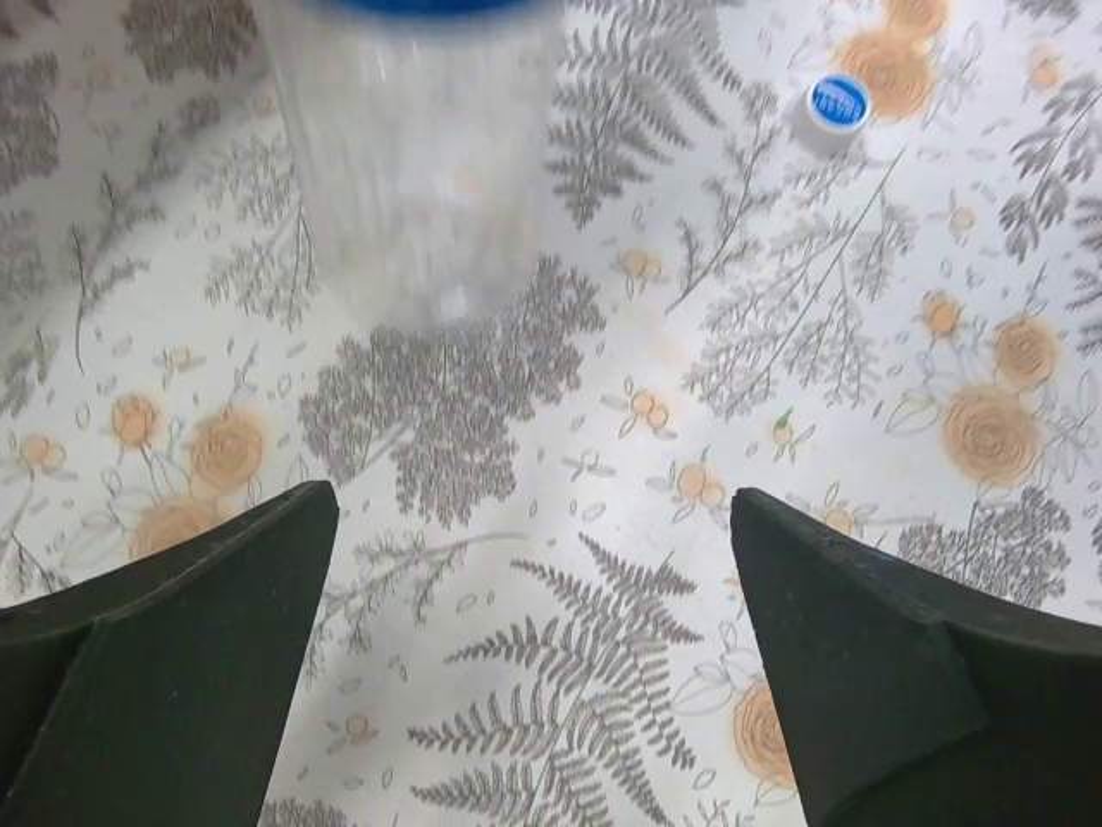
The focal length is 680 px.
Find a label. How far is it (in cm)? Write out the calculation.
Location: (839, 102)
Edges: (811, 101), (866, 101)
Size in the image = 866 - 811 = 55 px
Actual size ≈ 2.4 cm
Distance = focal length × actual size / size in the image = 680 × 2.4 / 55 = 29.7 cm
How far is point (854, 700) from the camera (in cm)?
9.4
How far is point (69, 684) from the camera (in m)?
0.066
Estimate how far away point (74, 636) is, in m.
0.068
